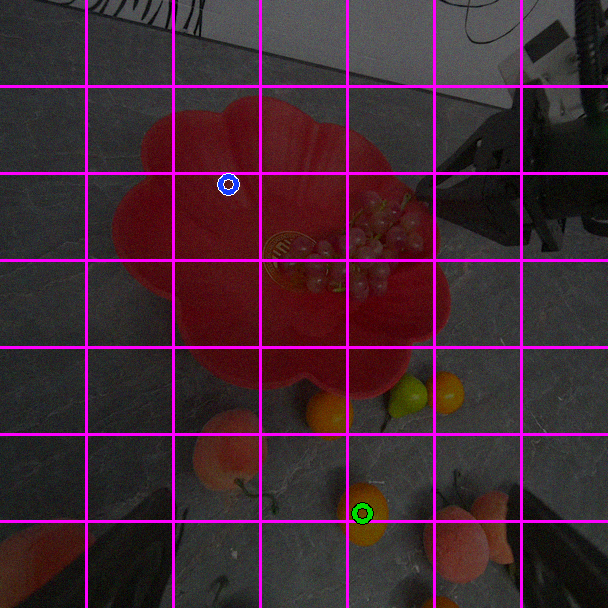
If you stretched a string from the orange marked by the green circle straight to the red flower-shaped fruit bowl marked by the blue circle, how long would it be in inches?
Taking depth into account, the orange marked by the green circle and the red flower-shaped fruit bowl marked by the blue circle are 10.1 inches apart.
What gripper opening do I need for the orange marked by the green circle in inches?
In reality, the orange marked by the green circle is 1.3 inches wide.
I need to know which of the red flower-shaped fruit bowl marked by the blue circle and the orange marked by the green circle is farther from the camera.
Of the two, the red flower-shaped fruit bowl marked by the blue circle and the orange marked by the green circle, the farther is the red flower-shaped fruit bowl.
